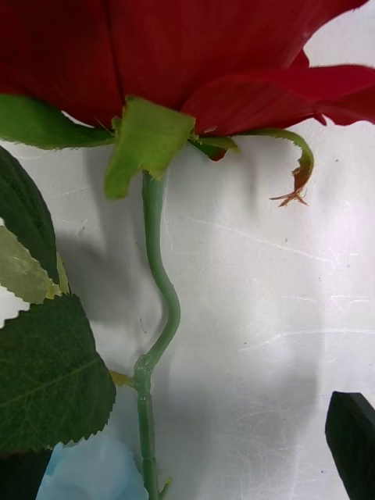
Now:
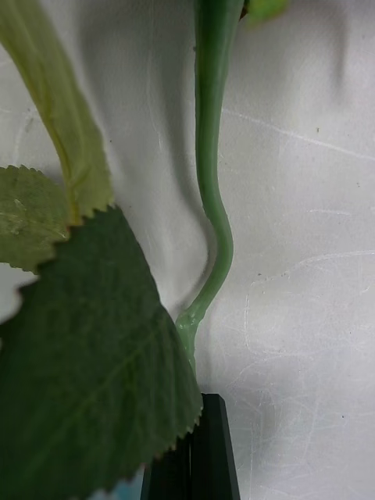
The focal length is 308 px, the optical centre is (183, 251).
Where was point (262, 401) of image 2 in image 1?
[248, 449]
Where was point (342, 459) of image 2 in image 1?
out of view
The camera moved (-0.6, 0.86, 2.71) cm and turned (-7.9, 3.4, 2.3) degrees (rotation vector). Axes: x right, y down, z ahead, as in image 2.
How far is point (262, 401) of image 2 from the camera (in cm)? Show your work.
Match in image 1: (248, 449)
Lens distortion: small
Corrected for the turn = (248, 449) rotated by (7.9, -3.4, -2.3) degrees = (232, 390)
Disparity in x = 232 - 262 = -30 px
Pixels from centre = 232 - 183 = 49 px
Depth = (focal length * move right - pixels from centre * move ahead) / disparity = (308 * (-0.6) - 49 * 2.71) / (-30) = (-184.8 - 132.79) / (-30) = -317.59 / (-30) = 10.6 cm
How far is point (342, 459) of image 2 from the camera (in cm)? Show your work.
Match in image 1: out of view, so can't triangulate
Depth ≈ 11.5 cm
